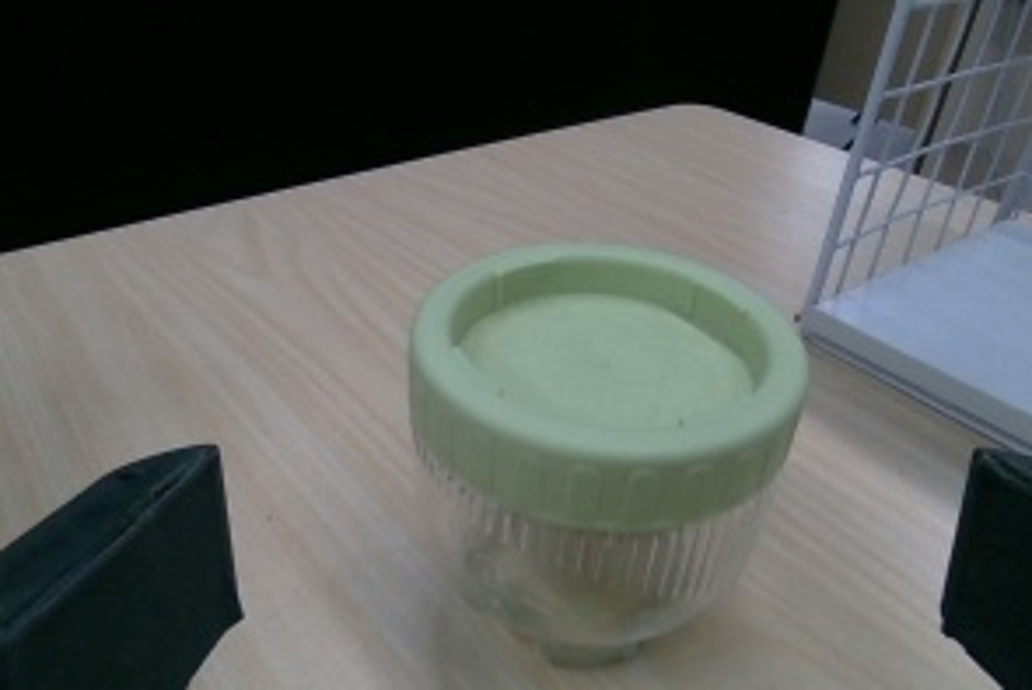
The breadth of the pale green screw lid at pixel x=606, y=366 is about 72 millimetres.
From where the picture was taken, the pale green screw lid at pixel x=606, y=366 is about 162 millimetres away.
